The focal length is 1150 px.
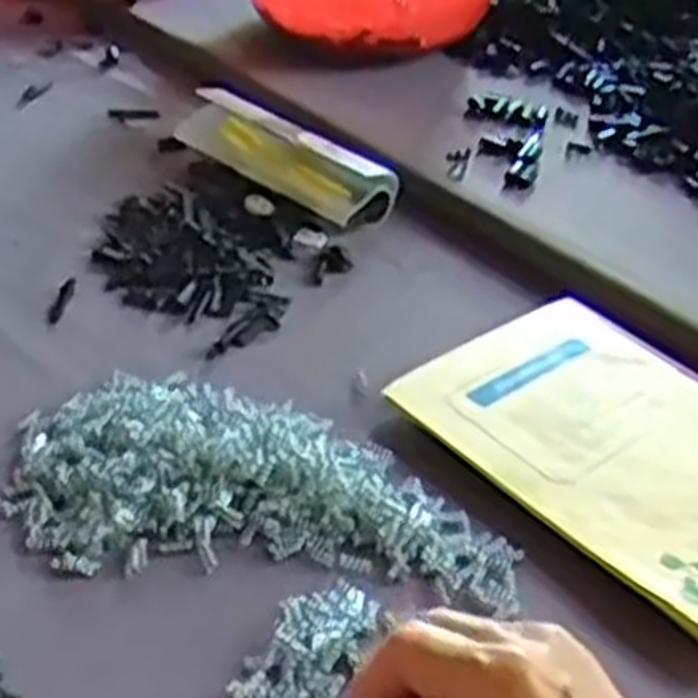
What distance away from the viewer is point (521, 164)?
74.9cm

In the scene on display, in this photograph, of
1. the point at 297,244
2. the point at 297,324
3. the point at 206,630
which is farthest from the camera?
the point at 297,244

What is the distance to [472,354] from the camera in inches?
22.93

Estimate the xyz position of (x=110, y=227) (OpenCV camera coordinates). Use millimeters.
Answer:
(-141, -72, 686)

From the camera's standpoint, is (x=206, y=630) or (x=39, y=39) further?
(x=39, y=39)

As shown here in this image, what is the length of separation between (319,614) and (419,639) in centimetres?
8.5

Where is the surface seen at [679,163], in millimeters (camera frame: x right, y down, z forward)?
(221, -124, 759)

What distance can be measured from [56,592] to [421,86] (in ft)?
1.697

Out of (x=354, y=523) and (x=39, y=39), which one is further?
(x=39, y=39)

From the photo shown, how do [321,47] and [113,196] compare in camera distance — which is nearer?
[113,196]

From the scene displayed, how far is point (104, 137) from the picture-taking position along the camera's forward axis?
0.790 metres

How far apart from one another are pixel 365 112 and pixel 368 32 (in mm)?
108

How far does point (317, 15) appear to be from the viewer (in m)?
0.862

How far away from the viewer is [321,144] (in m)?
0.718

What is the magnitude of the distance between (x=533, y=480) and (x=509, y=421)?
0.042 meters

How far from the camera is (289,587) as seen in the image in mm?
470

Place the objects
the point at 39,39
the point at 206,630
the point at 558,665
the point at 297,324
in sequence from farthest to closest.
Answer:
the point at 39,39 → the point at 297,324 → the point at 206,630 → the point at 558,665

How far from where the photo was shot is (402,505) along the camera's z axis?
499mm

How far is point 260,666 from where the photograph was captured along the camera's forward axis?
1.406 feet

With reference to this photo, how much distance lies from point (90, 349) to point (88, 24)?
0.457 meters

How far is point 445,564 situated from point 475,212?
278 millimetres

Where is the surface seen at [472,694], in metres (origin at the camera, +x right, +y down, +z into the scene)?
(0.038, 0.106, 0.357)

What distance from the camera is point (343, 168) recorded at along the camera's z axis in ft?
2.367
